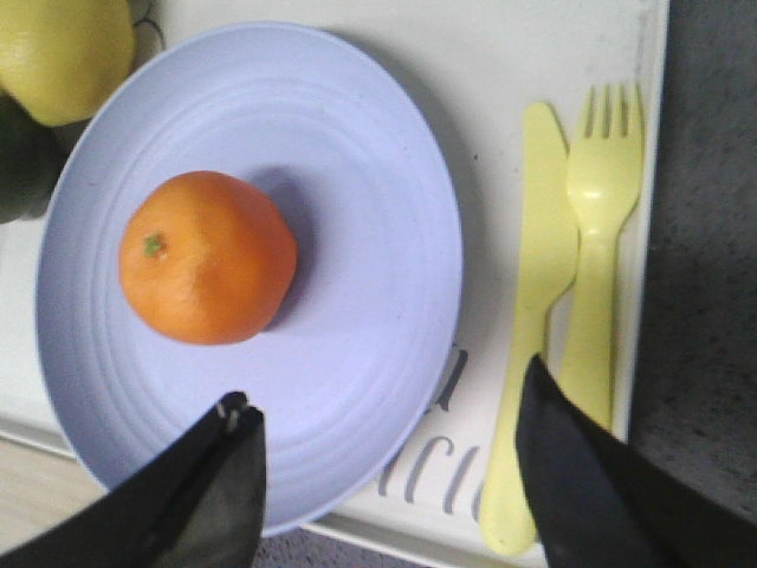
How far is the plate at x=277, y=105 laterally from where the fingertips are?
Laterally, the plate lies away from the gripper tips by 2.1 inches left.
Should the hand be moved left or right to match up with the orange?
From the hand's current position, the orange is to the left.
sideways + vertical offset from gripper axis to the tray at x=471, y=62
The gripper is lined up with the tray once it moves 1.5 inches right and 2.6 inches up.
